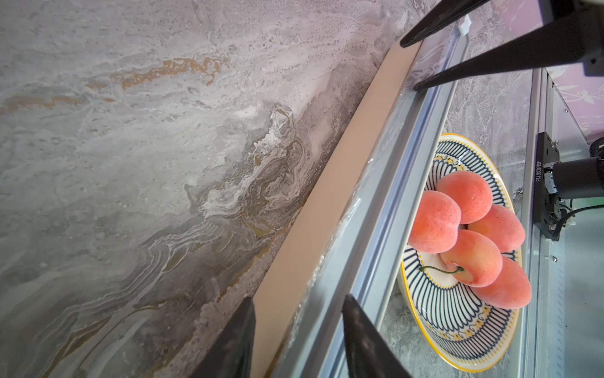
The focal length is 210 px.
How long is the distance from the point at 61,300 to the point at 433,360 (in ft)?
0.963

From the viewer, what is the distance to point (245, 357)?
81mm

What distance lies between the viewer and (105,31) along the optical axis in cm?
13.0

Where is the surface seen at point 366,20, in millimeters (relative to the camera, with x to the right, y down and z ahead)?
(77, -177, 243)

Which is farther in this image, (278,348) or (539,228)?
(539,228)

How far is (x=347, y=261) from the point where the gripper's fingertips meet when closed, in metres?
0.033

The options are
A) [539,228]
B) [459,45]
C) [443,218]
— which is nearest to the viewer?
[443,218]

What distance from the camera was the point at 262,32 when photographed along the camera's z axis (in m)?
0.179

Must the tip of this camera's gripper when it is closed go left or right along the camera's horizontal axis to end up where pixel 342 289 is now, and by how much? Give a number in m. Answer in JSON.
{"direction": "right", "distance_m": 0.022}

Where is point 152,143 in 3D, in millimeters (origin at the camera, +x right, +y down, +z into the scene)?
(-92, -25, 132)

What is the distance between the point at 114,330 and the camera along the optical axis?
11.2cm

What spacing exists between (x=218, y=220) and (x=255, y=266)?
0.130ft

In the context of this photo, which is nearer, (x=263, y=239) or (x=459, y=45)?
(x=263, y=239)

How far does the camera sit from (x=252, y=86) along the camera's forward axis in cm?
16.8

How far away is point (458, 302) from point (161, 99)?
1.059ft

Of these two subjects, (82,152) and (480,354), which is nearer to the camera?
(82,152)

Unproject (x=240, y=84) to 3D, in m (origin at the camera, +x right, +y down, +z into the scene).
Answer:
(-0.046, -0.073, 0.164)

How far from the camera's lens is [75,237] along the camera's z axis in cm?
11.1

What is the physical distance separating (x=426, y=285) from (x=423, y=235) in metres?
0.072

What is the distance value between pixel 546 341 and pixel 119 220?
553mm

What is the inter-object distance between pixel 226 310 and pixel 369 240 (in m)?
0.100

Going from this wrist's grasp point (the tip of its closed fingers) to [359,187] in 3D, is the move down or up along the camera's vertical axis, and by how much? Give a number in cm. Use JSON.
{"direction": "up", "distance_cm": 4.9}

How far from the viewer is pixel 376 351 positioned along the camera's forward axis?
6.4 cm

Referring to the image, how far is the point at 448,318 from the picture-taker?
213 millimetres

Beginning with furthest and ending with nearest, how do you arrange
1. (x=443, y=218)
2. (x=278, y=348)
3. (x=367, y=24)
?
1. (x=367, y=24)
2. (x=443, y=218)
3. (x=278, y=348)

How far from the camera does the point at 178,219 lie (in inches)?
5.21

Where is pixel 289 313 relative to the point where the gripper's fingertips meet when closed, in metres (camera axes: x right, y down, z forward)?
(-0.005, 0.006, 0.004)
